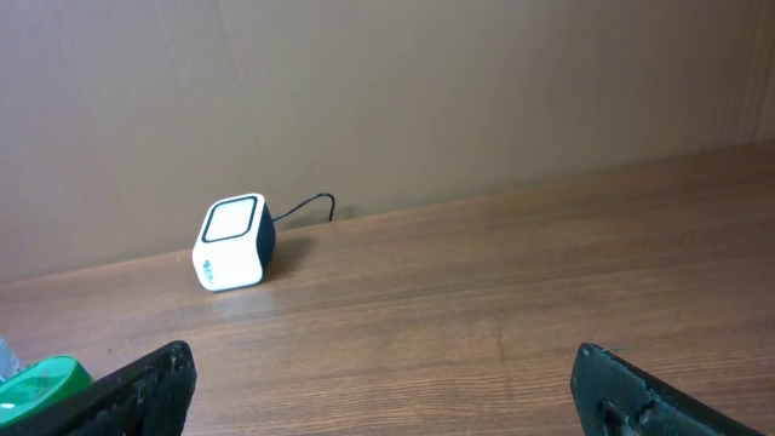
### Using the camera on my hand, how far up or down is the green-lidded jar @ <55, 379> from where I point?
16.0 centimeters down

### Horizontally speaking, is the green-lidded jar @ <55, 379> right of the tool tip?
nope

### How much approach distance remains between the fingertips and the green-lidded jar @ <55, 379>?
14.0 centimeters

